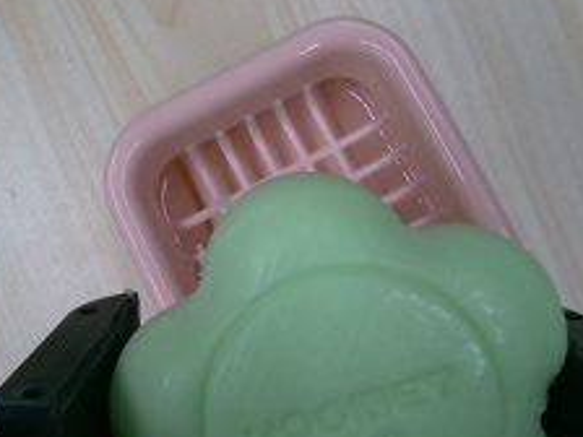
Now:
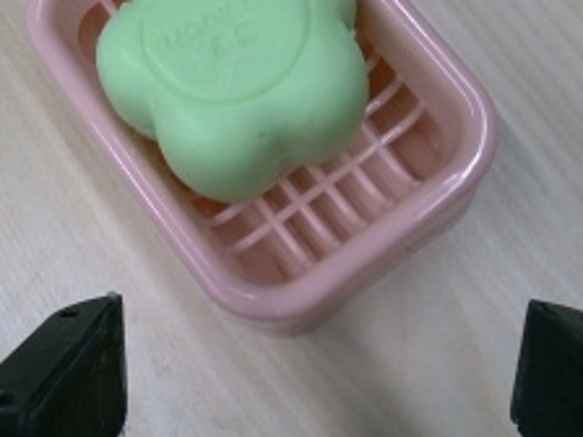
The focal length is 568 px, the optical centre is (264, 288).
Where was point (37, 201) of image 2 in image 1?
hidden
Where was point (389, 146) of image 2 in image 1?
hidden
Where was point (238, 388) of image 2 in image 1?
out of view
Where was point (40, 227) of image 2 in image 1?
hidden
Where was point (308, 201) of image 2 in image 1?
hidden
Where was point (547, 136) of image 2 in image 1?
out of view
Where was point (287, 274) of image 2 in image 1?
out of view
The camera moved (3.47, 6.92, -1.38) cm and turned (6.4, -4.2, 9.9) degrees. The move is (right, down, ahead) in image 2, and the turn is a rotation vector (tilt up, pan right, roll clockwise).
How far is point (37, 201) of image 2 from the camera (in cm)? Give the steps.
In image 1: hidden, so can't triangulate
Estimated depth: about 18.4 cm
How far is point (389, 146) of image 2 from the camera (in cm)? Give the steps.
In image 1: hidden, so can't triangulate
Estimated depth: about 15.8 cm
